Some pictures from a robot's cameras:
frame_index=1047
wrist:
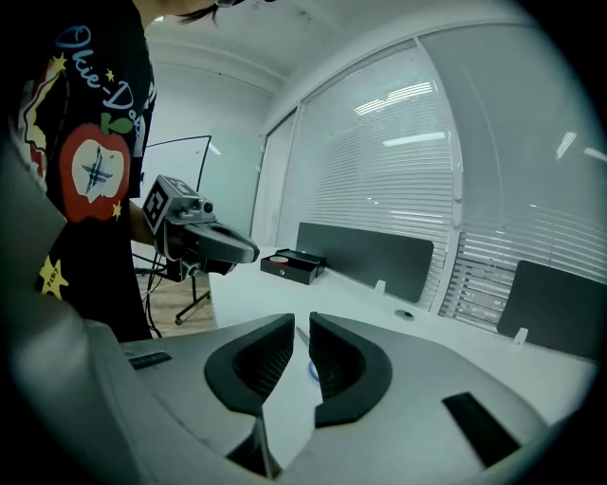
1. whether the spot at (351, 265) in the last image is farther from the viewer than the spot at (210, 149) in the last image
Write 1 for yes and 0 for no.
0
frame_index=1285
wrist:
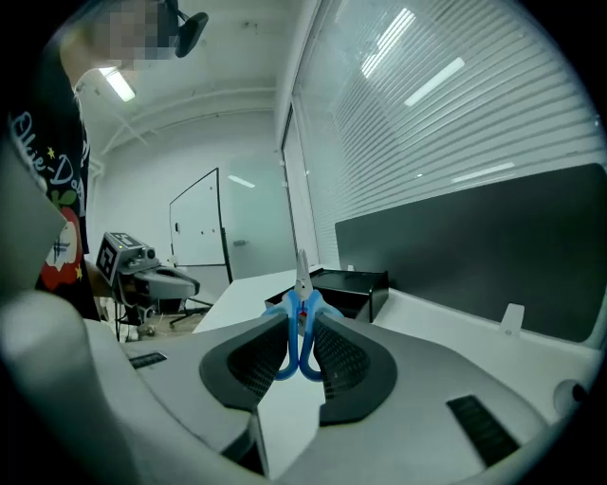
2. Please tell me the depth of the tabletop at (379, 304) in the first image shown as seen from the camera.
About 448 mm.
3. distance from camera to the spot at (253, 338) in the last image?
About 64 mm.
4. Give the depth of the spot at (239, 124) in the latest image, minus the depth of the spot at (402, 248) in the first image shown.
1366 mm.
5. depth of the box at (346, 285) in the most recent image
About 351 mm.
